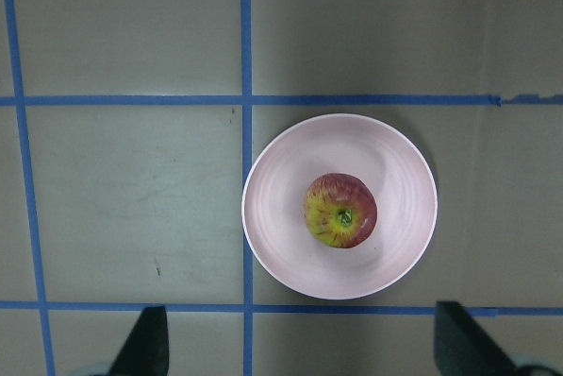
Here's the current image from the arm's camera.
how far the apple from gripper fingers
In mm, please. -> approximately 247 mm
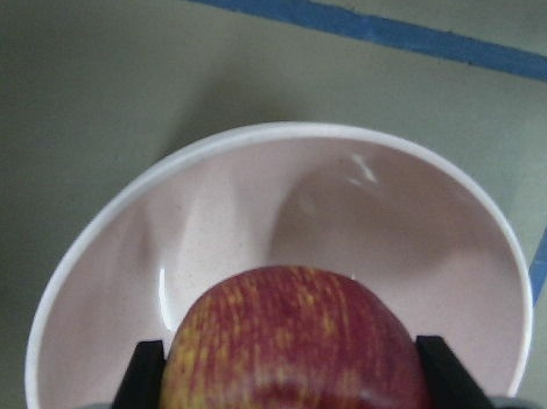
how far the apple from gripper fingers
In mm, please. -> approximately 50 mm
